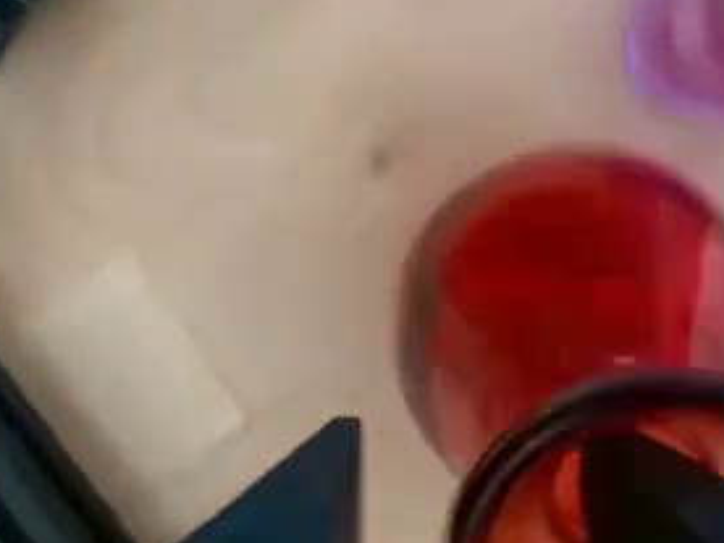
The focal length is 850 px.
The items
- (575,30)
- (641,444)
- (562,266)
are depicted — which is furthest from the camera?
(575,30)

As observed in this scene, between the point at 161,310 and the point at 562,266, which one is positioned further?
the point at 161,310

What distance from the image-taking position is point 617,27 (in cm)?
17.2

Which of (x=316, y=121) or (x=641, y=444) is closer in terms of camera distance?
(x=641, y=444)

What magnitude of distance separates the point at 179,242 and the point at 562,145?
8.4 centimetres

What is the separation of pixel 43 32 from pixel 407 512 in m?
0.13

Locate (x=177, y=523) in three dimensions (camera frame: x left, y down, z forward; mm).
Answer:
(43, 58, 196)

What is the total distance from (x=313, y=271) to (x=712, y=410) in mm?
106

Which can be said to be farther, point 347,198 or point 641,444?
point 347,198

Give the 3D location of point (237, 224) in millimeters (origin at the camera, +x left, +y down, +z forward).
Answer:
(27, -10, 184)

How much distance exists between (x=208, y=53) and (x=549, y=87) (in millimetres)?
71

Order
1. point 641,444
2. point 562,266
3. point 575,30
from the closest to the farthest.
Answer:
1. point 641,444
2. point 562,266
3. point 575,30

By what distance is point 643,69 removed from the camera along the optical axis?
170 mm

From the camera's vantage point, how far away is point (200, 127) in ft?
0.60

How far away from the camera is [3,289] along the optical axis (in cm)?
19.1

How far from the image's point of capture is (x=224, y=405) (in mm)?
191

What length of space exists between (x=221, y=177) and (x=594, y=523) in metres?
0.11

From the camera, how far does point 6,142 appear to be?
18.6cm

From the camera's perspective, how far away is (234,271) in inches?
7.32

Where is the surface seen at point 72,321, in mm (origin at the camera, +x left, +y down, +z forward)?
(64, 11, 191)

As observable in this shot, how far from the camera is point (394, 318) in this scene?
0.606ft

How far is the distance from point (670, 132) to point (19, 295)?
14.5 centimetres

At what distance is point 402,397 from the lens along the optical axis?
18.7 cm
